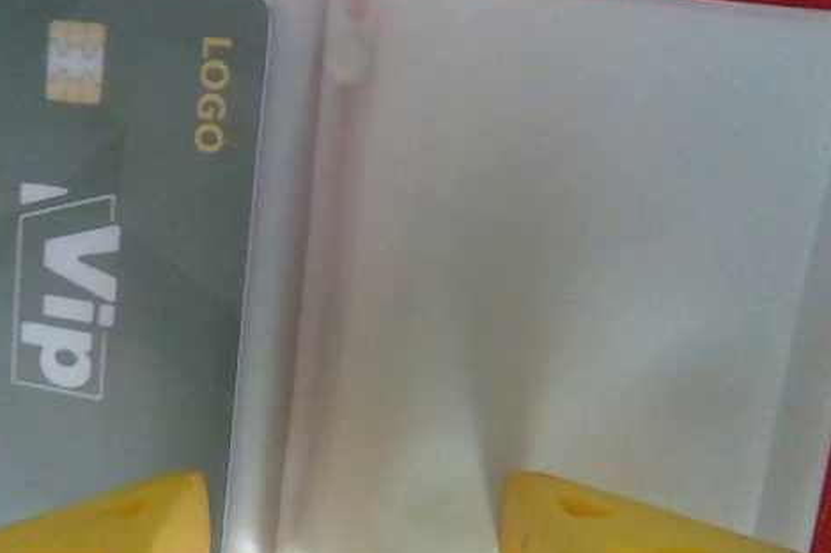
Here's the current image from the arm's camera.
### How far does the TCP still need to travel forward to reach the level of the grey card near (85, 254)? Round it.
2 centimetres ahead.

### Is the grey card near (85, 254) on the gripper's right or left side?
Left.

